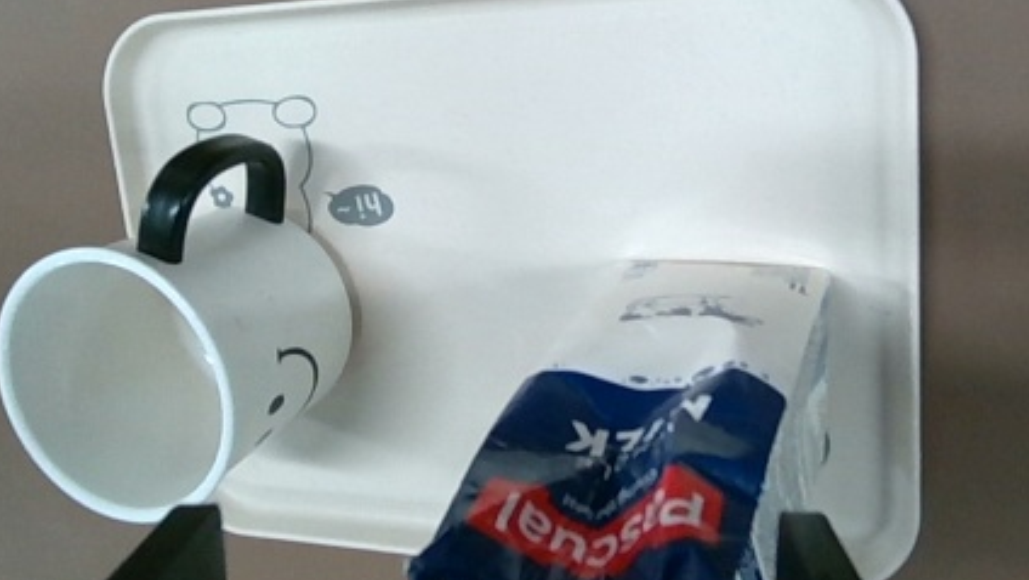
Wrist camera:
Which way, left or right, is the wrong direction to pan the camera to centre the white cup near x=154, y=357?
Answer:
Right.
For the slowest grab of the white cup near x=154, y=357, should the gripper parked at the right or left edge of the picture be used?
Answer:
Right.
